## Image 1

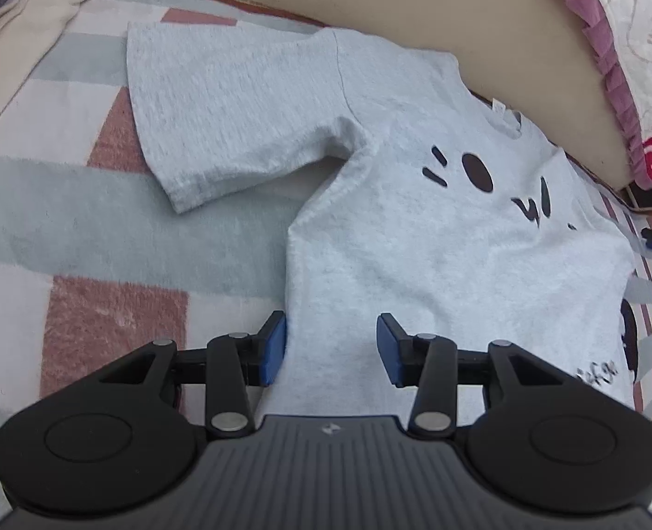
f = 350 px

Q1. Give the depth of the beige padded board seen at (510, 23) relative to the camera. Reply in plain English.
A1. 29.6 cm, roughly.

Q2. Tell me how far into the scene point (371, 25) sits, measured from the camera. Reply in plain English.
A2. The camera is 32.2 cm from point (371, 25).

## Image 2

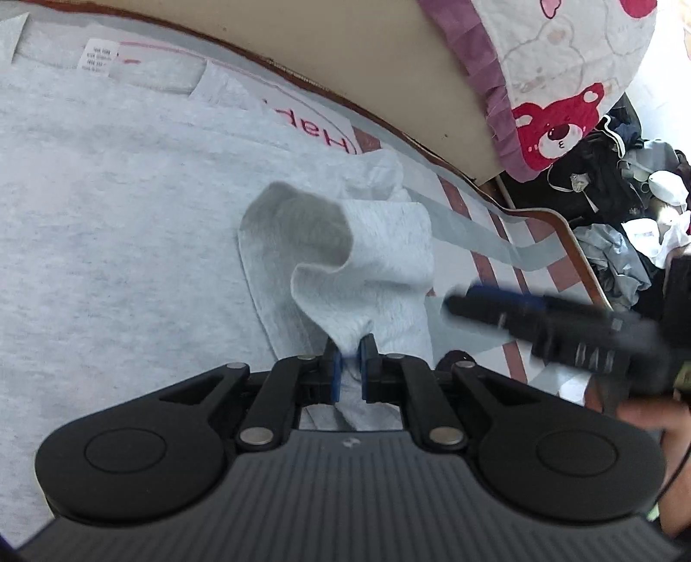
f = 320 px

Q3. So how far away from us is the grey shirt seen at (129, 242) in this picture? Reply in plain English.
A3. 12.1 cm, roughly.

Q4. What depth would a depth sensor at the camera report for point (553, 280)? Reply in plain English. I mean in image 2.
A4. Close to 62.9 cm.

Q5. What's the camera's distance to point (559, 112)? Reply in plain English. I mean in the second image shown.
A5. 41.4 cm or so.

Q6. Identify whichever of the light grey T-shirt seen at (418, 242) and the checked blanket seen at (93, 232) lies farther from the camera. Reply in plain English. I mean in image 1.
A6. I think the light grey T-shirt.

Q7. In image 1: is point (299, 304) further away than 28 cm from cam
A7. no

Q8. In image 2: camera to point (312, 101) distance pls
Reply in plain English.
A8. The camera is 30.5 cm from point (312, 101).

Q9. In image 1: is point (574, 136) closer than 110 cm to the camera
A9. yes

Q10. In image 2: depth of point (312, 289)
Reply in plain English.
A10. 15.4 cm from the camera.

